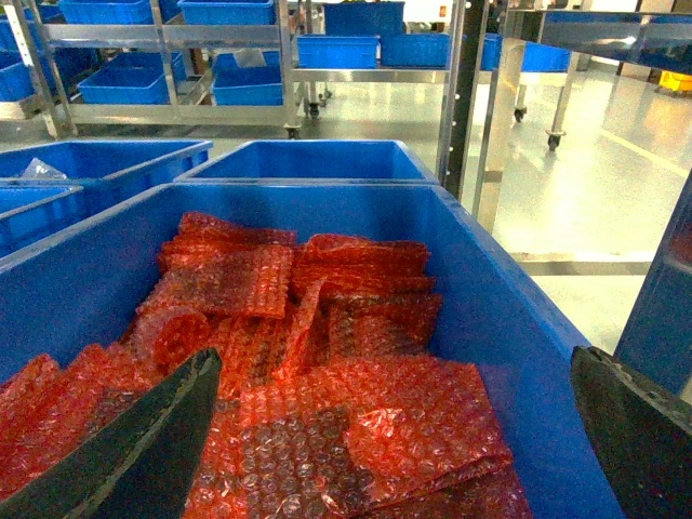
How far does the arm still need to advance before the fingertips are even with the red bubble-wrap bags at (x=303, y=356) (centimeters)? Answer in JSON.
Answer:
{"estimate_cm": 17.6}
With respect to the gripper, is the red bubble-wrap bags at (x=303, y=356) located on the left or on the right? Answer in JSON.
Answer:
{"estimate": "left"}
